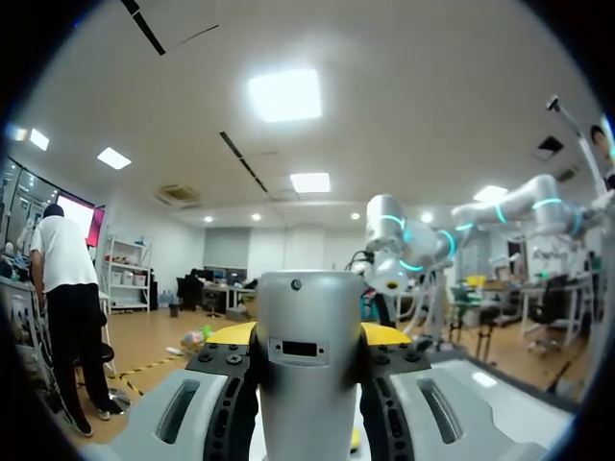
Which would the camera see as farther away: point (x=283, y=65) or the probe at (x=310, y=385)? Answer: point (x=283, y=65)
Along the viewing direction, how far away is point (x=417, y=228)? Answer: approximately 0.505 m
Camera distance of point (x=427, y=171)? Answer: approximately 2.654 m
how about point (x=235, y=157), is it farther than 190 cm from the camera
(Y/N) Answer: Y
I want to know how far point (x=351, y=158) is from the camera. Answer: approximately 2.610 m
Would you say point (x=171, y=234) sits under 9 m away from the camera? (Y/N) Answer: Y
